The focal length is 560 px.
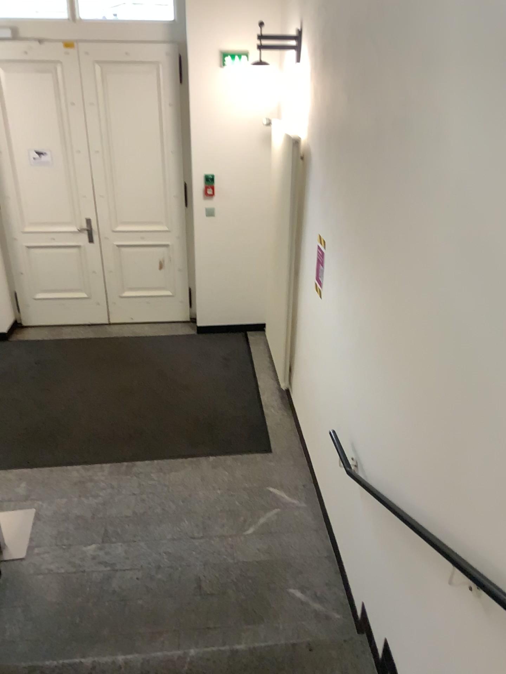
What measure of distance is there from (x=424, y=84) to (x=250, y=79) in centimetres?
241

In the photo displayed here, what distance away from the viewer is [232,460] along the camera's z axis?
4098 mm

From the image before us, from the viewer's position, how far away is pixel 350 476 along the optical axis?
3023 mm

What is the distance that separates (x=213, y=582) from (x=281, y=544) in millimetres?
477

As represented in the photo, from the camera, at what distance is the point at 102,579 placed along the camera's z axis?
10.4 ft

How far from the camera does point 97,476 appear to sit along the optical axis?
393 centimetres

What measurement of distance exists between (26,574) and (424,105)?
10.3 ft

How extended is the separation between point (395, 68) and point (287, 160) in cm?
204

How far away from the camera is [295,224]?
419 centimetres

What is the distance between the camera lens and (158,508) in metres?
3.67

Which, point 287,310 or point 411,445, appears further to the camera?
point 287,310

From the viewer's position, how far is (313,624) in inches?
114

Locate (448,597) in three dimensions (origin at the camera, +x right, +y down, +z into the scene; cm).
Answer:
(63, 86, 179)

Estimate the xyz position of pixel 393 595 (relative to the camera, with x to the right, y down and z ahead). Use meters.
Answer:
(0.60, 1.13, 2.38)

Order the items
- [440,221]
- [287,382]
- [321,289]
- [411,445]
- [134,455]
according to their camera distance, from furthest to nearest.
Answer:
[287,382]
[134,455]
[321,289]
[411,445]
[440,221]

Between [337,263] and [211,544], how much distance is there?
185cm

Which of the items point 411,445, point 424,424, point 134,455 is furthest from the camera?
point 134,455

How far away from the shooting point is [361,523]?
2887 millimetres

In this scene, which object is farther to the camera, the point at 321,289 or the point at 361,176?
the point at 321,289

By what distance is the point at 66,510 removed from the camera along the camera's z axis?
3.63m

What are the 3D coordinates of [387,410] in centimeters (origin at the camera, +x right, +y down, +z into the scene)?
(58, 35, 240)

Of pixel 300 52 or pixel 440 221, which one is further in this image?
pixel 300 52

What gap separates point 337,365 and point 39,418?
261 cm
